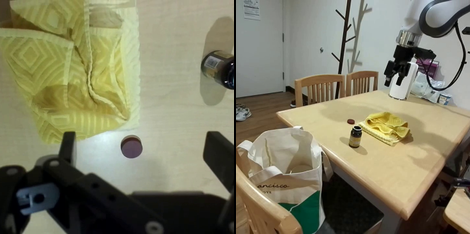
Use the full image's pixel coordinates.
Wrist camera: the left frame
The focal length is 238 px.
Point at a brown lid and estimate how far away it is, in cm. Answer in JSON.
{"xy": [132, 147], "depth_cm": 44.5}
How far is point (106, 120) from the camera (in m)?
0.351
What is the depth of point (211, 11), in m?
0.361
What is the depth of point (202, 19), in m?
0.366
